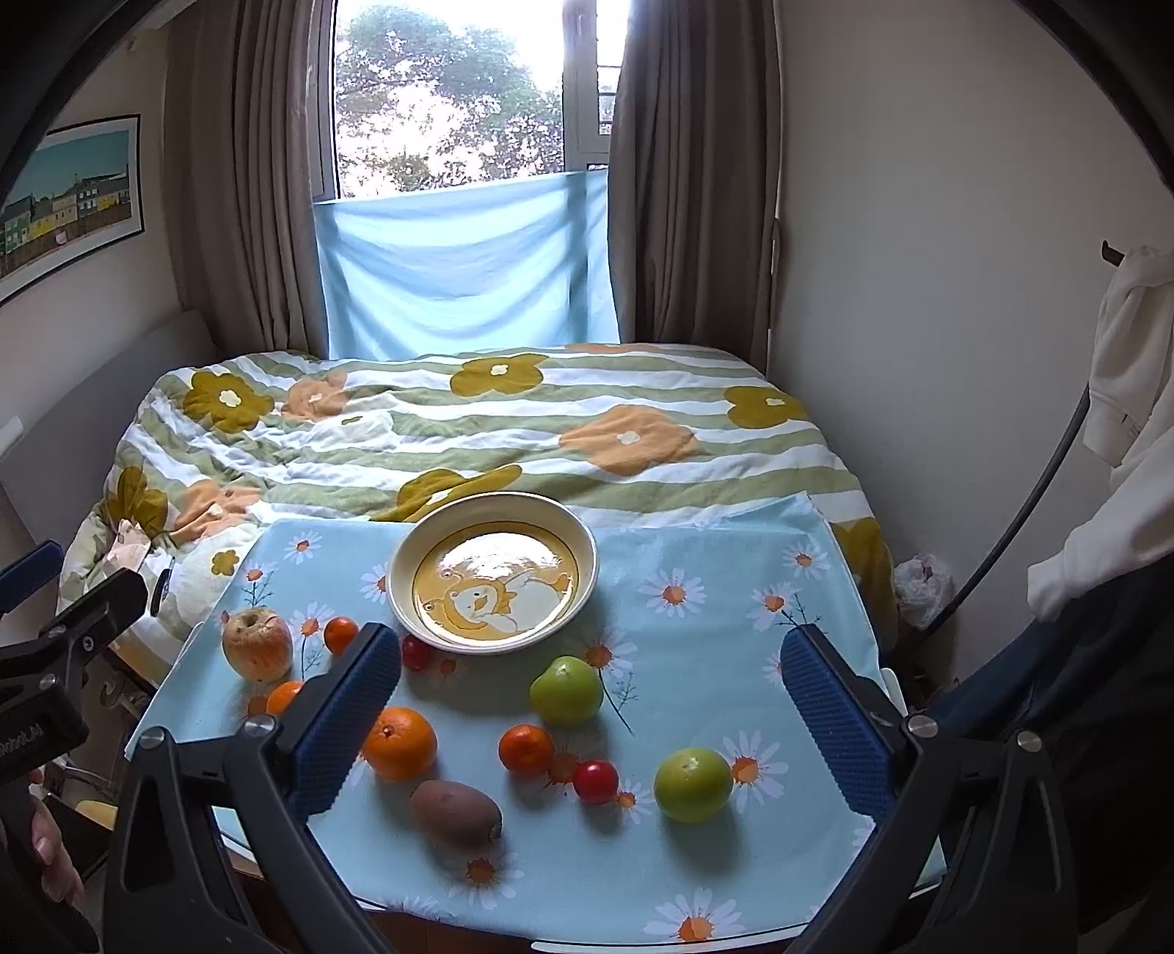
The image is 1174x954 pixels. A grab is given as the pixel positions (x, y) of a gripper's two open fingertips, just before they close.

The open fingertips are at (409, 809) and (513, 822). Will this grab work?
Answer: Yes

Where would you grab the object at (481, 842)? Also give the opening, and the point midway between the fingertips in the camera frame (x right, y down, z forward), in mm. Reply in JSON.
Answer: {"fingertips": [[454, 864], [464, 774]], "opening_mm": 71, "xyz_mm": [-89, 219, 245]}

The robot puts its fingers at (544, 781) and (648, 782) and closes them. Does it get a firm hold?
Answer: No

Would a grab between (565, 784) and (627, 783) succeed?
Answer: Yes

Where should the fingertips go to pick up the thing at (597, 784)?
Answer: [[560, 784], [631, 785]]

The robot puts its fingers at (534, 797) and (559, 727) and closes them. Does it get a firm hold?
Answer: No

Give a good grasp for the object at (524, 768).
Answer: [[510, 718], [551, 793]]

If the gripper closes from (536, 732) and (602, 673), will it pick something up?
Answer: Yes

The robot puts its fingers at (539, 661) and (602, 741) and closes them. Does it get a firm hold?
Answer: Yes

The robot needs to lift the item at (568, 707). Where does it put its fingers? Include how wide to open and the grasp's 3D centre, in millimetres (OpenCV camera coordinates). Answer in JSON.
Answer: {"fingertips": [[518, 705], [616, 695]], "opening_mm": 74, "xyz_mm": [-16, 150, 314]}

